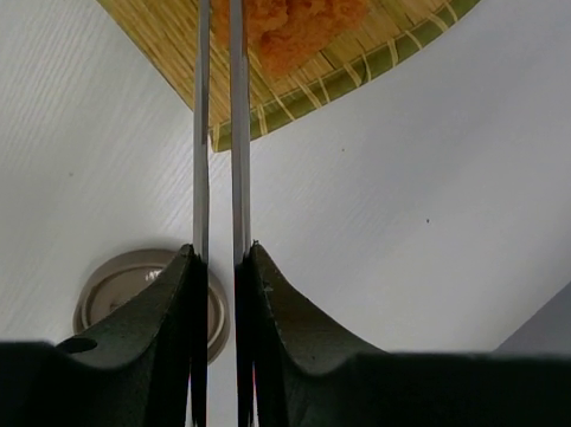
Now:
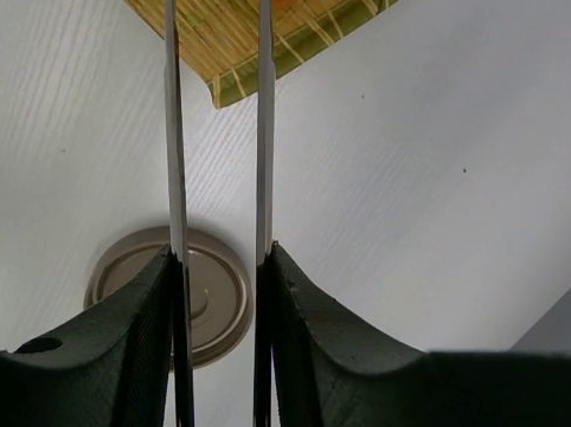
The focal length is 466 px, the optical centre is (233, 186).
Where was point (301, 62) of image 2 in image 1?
[292, 119]
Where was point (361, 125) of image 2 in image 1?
[340, 175]
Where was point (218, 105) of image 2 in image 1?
[216, 149]
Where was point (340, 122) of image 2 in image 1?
[321, 171]
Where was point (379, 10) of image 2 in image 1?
[362, 82]
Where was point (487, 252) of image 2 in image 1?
[443, 295]
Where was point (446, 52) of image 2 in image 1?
[418, 119]
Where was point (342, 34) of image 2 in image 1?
[329, 100]
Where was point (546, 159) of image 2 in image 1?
[499, 217]
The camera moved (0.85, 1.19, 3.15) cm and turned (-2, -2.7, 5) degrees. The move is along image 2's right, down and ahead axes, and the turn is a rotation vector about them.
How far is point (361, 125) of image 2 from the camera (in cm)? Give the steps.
In image 1: (340, 175)
Lens distortion: small
With the camera's turn undone = (340, 175) rotated by (2, 2.7, -5) degrees = (361, 148)
Parallax in y = 148 - 125 = 23 px
Pixels from centre = 148 - 186 = -38 px
Depth = (focal length * move down - pixels from centre * move ahead) / parallax = (466 * 1.19 - (-38) * 3.15) / 23 = (554.54 - (-119.7)) / 23 = 674.24 / 23 = 29.3 cm
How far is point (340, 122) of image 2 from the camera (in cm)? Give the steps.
In image 1: (321, 171)
Lens distortion: small
With the camera's turn undone = (321, 171) rotated by (2, 2.7, -5) degrees = (342, 146)
Parallax in y = 146 - 122 = 24 px
Pixels from centre = 146 - 186 = -40 px
Depth = (focal length * move down - pixels from centre * move ahead) / parallax = (466 * 1.19 - (-40) * 3.15) / 24 = (554.54 - (-126)) / 24 = 680.54 / 24 = 28.4 cm
